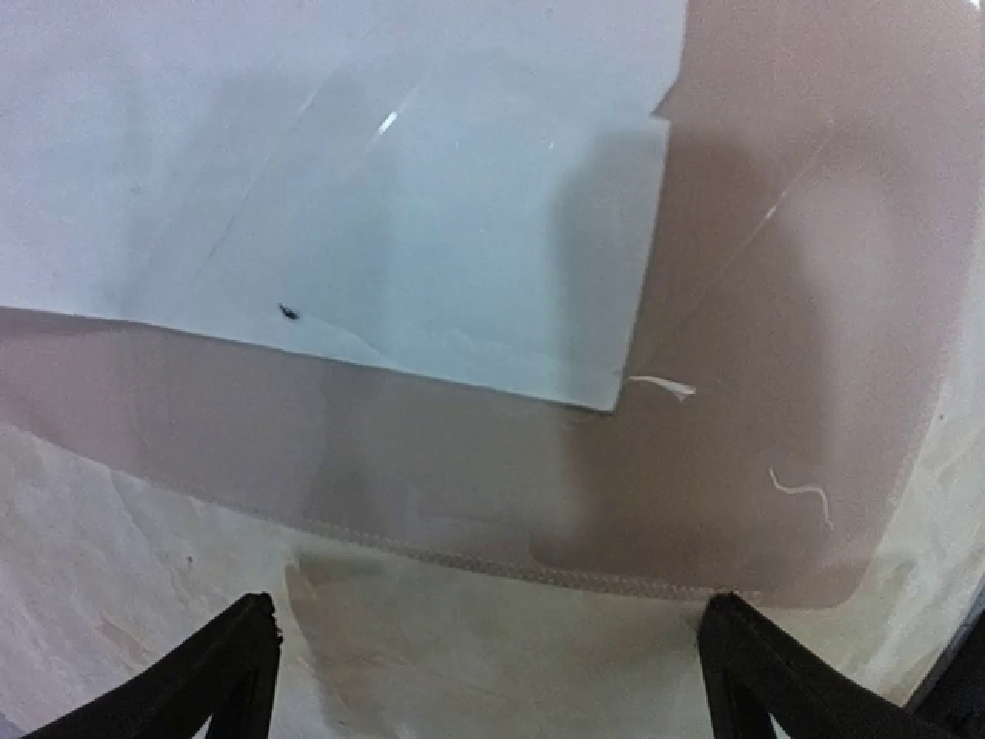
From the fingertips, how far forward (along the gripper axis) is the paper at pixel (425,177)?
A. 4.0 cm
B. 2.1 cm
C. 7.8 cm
B
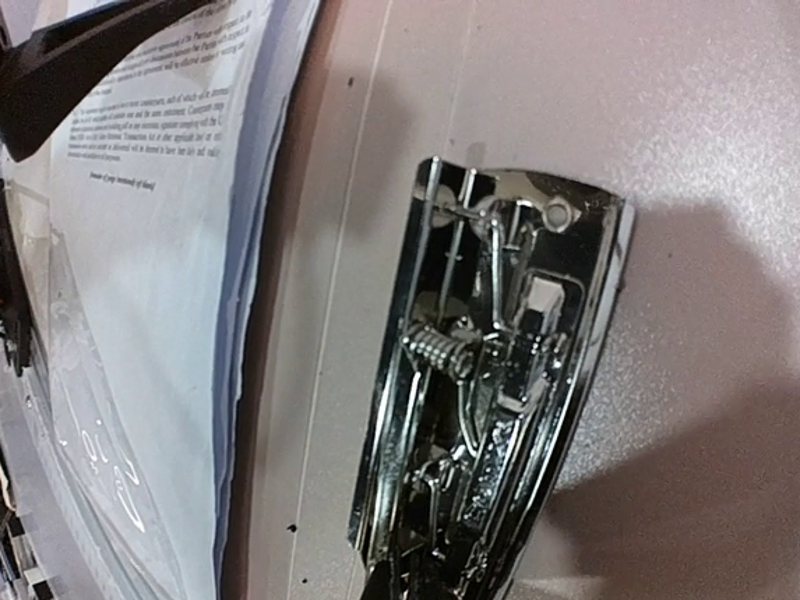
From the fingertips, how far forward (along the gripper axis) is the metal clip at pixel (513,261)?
1.0 cm.
